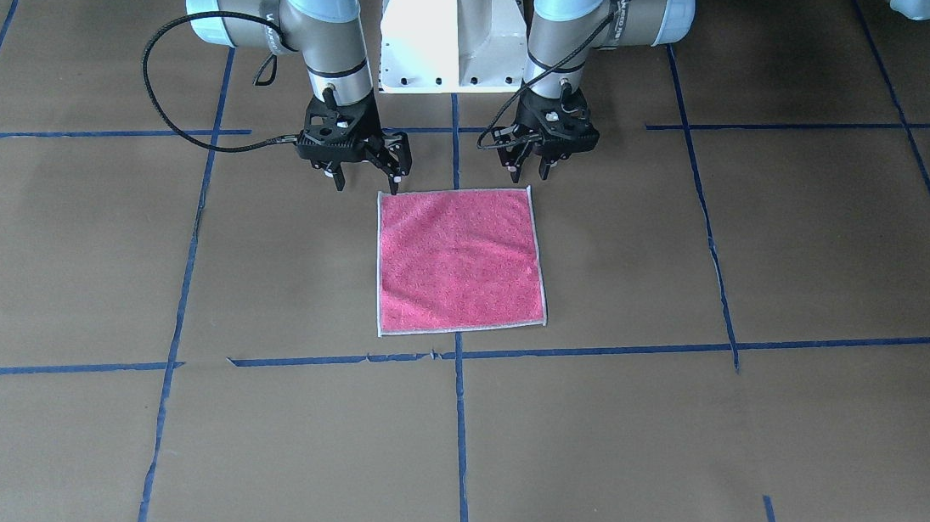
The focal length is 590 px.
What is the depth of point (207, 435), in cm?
77.8
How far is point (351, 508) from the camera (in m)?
0.749
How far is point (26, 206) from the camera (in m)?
0.897
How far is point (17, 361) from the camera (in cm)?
80.8
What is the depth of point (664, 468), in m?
0.782
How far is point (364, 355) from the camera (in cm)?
82.9
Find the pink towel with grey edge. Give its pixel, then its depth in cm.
(450, 260), 88.8 cm
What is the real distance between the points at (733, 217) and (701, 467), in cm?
40.7
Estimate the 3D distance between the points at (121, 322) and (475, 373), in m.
0.509
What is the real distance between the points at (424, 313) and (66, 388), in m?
0.490
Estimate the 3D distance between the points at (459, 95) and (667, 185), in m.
0.390
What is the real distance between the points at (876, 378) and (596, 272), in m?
0.428
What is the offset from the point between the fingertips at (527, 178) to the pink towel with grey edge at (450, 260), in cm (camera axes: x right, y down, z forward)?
-11.9, 13.0, -3.7
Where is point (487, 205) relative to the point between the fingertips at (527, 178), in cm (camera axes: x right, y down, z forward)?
-6.4, 4.2, 0.5
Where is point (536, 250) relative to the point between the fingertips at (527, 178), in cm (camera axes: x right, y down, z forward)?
1.2, 11.5, -1.7
